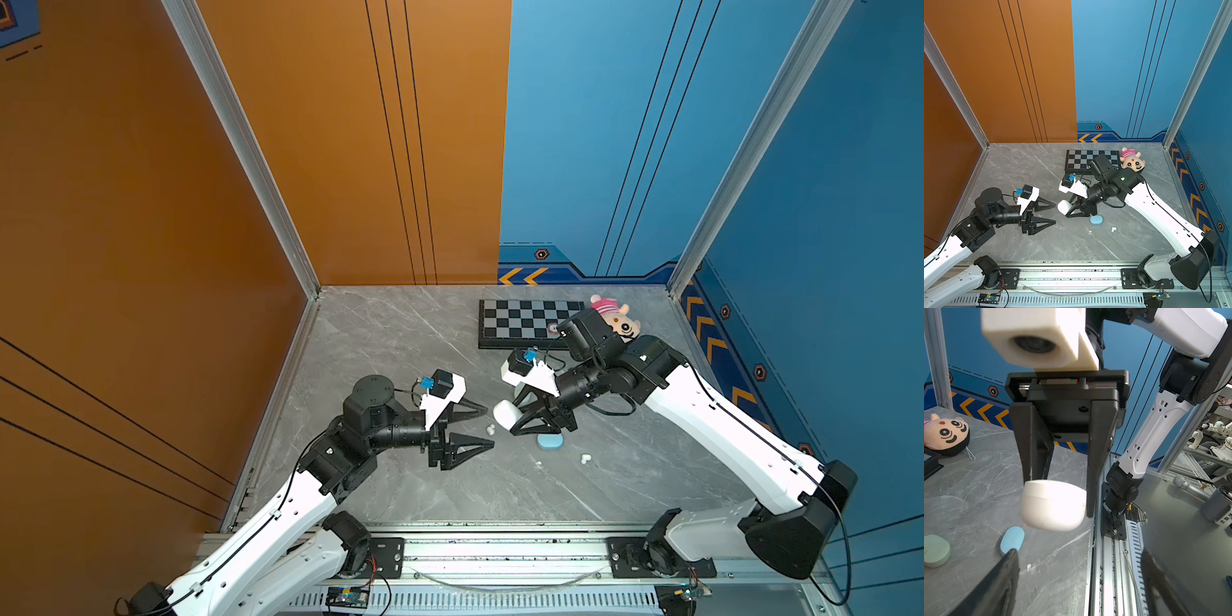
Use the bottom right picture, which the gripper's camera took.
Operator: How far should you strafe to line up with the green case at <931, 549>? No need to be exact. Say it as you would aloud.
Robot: left two hundred sixty-one millimetres
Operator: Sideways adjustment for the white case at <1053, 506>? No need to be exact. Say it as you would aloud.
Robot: left fourteen millimetres
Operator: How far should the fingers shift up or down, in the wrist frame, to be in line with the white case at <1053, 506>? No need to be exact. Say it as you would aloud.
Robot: up twenty-two millimetres
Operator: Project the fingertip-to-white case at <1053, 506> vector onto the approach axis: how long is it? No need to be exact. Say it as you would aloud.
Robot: fourteen millimetres
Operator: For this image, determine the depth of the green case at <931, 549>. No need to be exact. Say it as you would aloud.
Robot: three hundred seven millimetres
